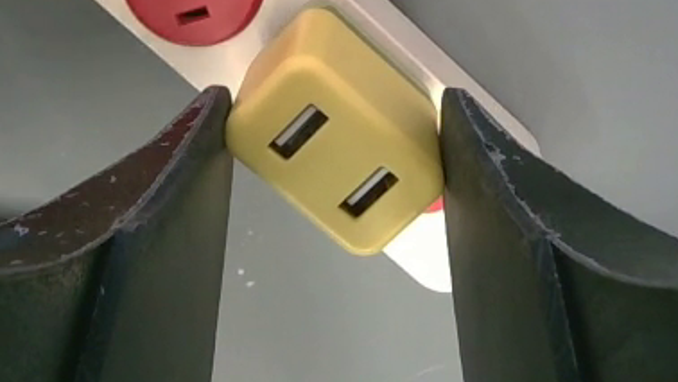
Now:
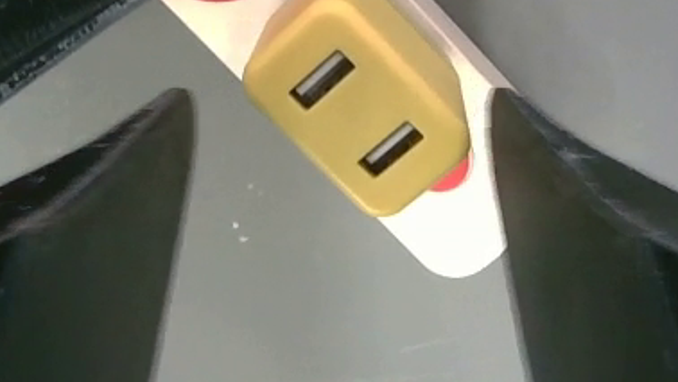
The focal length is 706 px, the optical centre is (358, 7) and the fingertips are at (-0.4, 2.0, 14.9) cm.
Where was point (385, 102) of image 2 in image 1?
[359, 150]
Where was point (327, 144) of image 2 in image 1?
[308, 191]
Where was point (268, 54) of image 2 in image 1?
[247, 106]
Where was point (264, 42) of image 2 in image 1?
[246, 88]
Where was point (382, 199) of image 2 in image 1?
[365, 238]
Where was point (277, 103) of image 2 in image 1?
[258, 155]
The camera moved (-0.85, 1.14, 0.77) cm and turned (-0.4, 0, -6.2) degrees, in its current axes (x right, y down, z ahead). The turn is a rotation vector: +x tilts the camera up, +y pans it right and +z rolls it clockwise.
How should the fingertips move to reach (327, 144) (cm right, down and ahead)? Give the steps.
In image 1: (308, 191)
Lens distortion: small
Corrected for the turn = (308, 191) rotated by (0.4, 0, 6.2) degrees = (289, 179)
Parallax in x = 289 - 327 = -38 px
Pixels from centre = 289 - 358 = -69 px
Depth = (focal length * move right - pixels from centre * move ahead) / parallax = (706 * (-0.85) - (-69) * 0.77) / (-38) = (-600.1 - (-53.13)) / (-38) = -546.97 / (-38) = 14.4 cm
Right of the camera = (x - centre x) * depth / focal length = (327 - 358) * 14.4 / 706 = -0.6 cm
Down from the camera = (y - centre y) * depth / focal length = (144 - 7) * 14.4 / 706 = 2.8 cm
From the fingertips = (right, down, depth) - fingertips = (-0.6, 2.8, 14.4) - (-0.4, 2.0, 14.9) = (-0.2, 0.8, -0.5) cm
Between the fingers? yes
